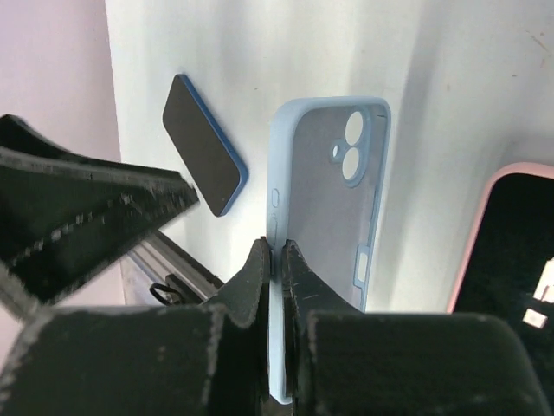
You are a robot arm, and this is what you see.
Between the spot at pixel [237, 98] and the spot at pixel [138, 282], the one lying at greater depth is the spot at pixel [138, 282].
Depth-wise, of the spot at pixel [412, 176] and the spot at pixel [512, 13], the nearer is the spot at pixel [512, 13].
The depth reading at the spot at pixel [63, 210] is 15 cm.
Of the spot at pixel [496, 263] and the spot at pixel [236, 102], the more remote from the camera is the spot at pixel [236, 102].
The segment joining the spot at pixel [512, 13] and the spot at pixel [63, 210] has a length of 22 cm.
